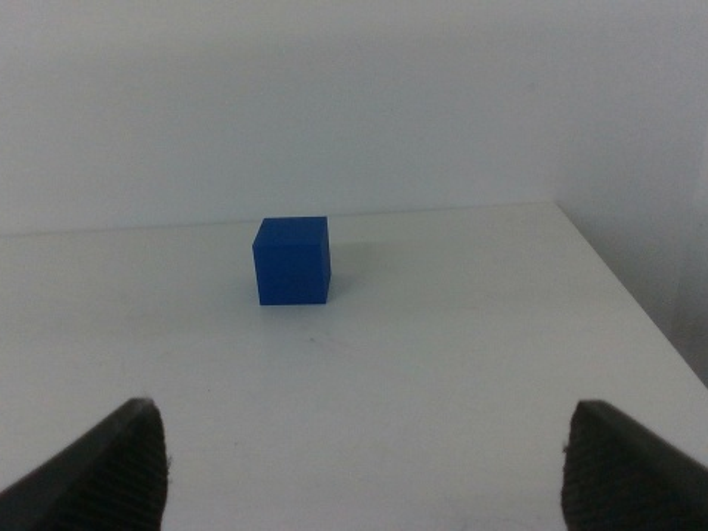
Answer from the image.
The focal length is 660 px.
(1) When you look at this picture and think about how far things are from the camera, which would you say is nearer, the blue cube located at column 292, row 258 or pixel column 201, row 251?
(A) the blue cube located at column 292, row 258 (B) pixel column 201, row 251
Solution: A
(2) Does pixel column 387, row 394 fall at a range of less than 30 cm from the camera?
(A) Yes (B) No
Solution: B
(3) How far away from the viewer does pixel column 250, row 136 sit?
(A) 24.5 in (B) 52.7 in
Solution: A
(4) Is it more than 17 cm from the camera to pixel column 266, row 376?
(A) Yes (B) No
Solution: A
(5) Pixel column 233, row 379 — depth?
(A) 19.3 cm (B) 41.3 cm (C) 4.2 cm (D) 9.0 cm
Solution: B
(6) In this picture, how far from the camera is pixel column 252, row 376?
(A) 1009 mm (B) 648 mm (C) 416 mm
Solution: C
